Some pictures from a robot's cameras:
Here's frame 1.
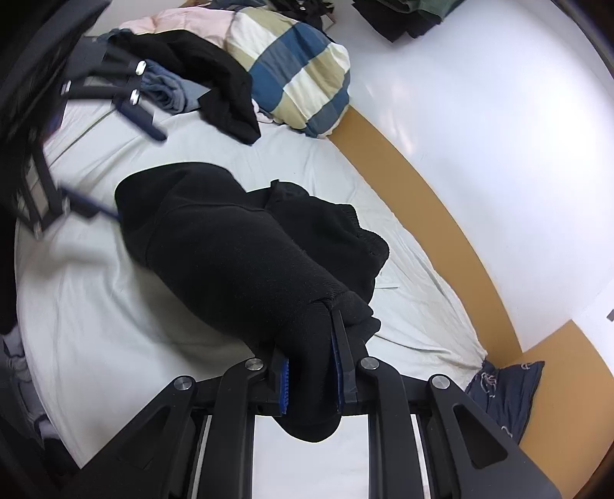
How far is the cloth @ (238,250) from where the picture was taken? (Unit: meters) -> About 0.108 meters.
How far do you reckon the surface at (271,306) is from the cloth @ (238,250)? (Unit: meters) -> Best guess: 0.033 meters.
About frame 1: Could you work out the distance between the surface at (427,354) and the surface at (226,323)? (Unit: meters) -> Just about 0.577 meters.
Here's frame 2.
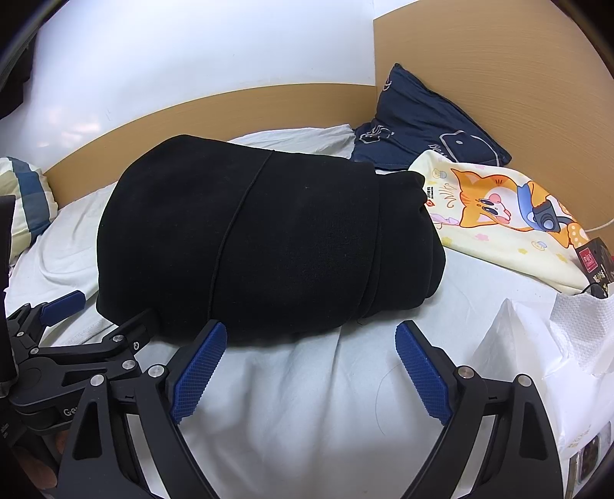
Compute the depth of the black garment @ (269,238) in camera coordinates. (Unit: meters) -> Maybe 0.125 meters.
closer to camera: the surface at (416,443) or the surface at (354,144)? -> The closer one is the surface at (416,443).
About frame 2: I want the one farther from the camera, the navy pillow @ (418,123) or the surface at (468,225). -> The navy pillow @ (418,123) is farther.
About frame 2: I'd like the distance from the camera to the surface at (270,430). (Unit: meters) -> That's 0.113 meters.
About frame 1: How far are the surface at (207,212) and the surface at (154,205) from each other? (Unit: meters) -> The distance is about 0.057 meters.
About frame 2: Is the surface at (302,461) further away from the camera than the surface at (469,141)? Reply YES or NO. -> NO
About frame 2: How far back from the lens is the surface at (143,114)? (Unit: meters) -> Estimated at 0.559 meters.
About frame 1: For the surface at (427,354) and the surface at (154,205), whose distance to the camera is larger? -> I'd go with the surface at (427,354).
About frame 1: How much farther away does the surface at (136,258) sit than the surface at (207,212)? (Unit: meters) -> 0.078 meters behind.
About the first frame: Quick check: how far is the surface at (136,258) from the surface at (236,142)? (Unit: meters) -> Just about 0.394 meters.
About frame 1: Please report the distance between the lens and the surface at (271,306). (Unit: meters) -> Somewhere near 0.094 meters.
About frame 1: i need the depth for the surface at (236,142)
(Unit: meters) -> Around 0.487 meters.
